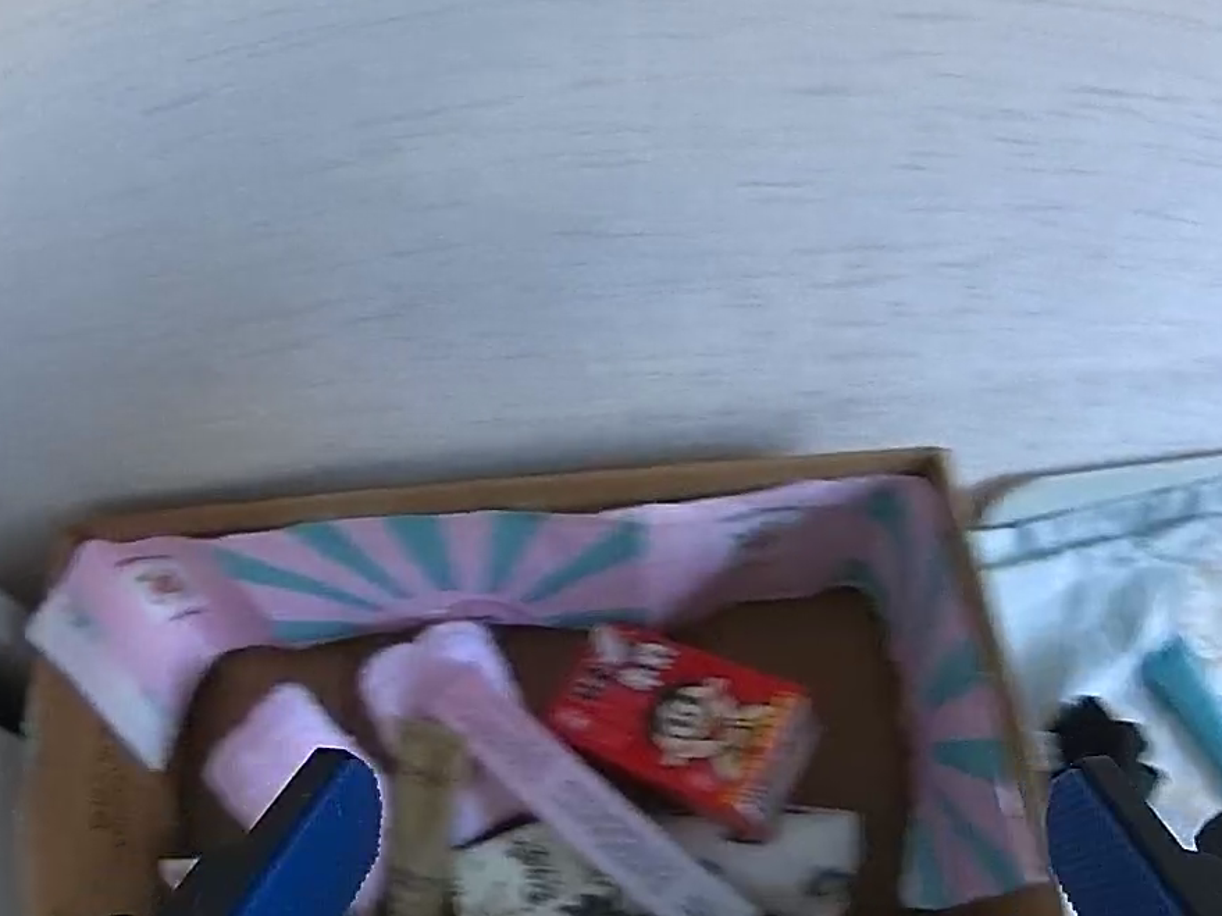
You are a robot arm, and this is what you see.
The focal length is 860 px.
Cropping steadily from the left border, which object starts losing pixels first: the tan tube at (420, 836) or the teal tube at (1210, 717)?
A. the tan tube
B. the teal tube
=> A. the tan tube
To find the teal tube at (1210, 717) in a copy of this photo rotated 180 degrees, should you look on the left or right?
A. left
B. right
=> A. left
